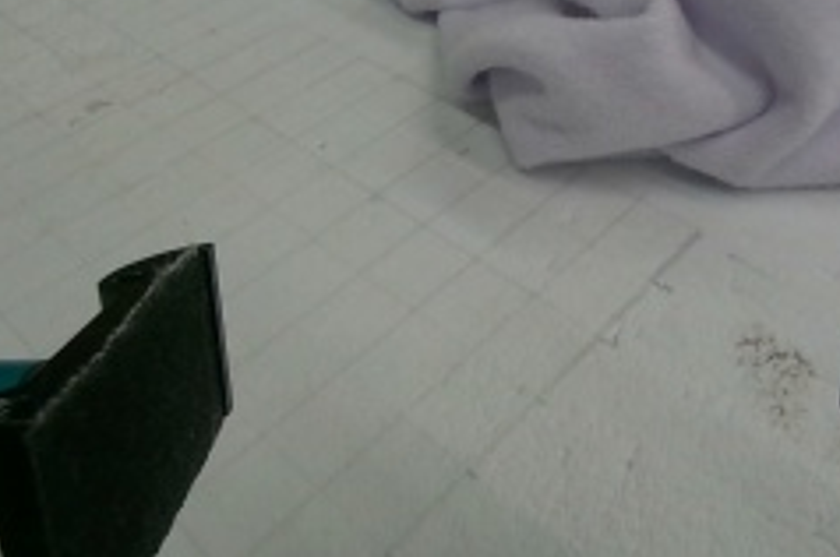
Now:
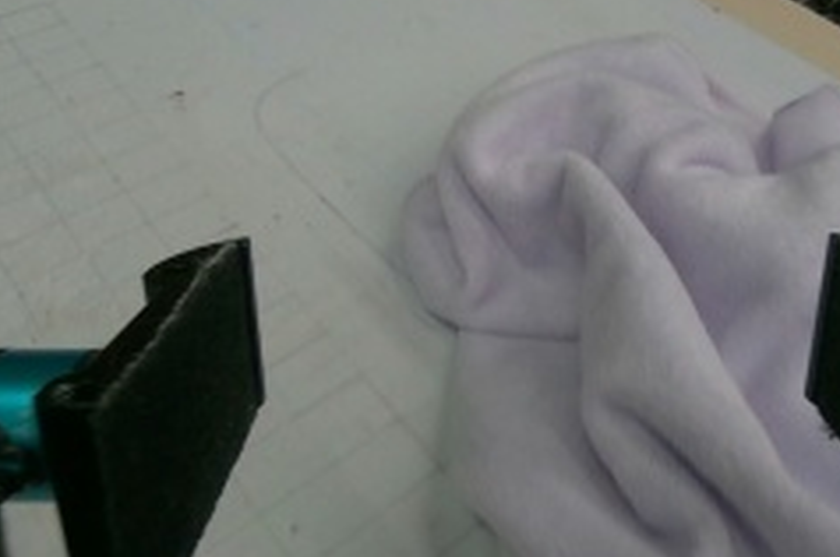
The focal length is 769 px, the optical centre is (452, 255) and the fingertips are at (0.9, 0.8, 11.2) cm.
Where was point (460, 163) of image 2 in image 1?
out of view
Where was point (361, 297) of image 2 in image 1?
[351, 17]
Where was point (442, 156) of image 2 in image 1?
out of view
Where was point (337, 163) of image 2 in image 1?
out of view
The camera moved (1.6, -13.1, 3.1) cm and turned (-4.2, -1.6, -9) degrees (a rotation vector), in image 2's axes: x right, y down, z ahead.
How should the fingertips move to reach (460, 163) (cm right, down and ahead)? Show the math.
In image 1: out of view, so can't triangulate
Estimated depth ≈ 23.5 cm
Right of the camera = (x − centre x) × depth / focal length = (460 − 452) × 23.5 / 769 = 0.2 cm
Down from the camera = (y − centre y) × depth / focal length = (163 − 255) × 23.5 / 769 = -2.8 cm
Offset = (right, down, depth) − fingertips = (0.2, -2.8, 23.5) − (0.9, 0.8, 11.2) = (-0.7, -3.6, 12.3) cm
Between the fingers? no
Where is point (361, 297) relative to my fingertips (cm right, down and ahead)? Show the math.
In image 1: (351, 17)
Lens distortion: small
Without the rotation = (351, 17) rotated by (4.2, 1.6, 9) degrees = (414, -57)
Parallax in y = -57 − 297 = -354 px
Pixels from centre = -57 − 255 = -312 px
Depth = (focal length × move down − pixels from centre × move ahead) / parallax = (769 × (-13.1) − (-312) × 3.1) / (-354) = (-10073.9 − (-967.2)) / (-354) = -9106.7 / (-354) = 25.7 cm
Right of the camera = (x − centre x) × depth / focal length = (361 − 452) × 25.7 / 769 = -3.0 cm
Down from the camera = (y − centre y) × depth / focal length = (297 − 255) × 25.7 / 769 = 1.4 cm
Offset = (right, down, depth) − fingertips = (-3.0, 1.4, 25.7) − (0.9, 0.8, 11.2) = (-3.9, 0.6, 14.5) cm
Between the fingers? no
